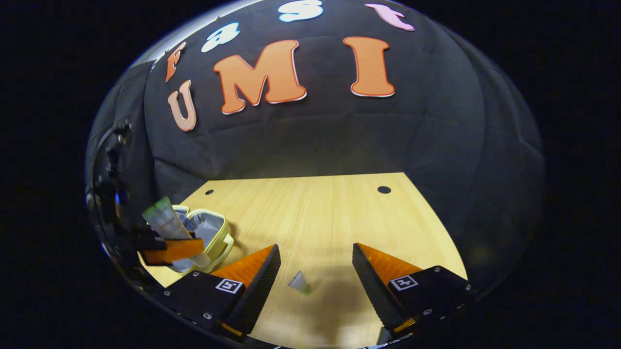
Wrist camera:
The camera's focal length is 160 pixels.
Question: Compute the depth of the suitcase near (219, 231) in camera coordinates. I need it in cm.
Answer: 35.7 centimeters.

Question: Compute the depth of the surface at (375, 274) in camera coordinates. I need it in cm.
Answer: 8.7 centimeters.

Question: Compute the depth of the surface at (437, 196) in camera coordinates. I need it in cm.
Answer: 60.9 centimeters.

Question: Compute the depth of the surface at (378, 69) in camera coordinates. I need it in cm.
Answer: 37.2 centimeters.

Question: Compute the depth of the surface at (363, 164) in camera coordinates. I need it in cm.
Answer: 64.5 centimeters.

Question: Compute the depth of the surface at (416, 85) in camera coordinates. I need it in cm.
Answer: 37.8 centimeters.

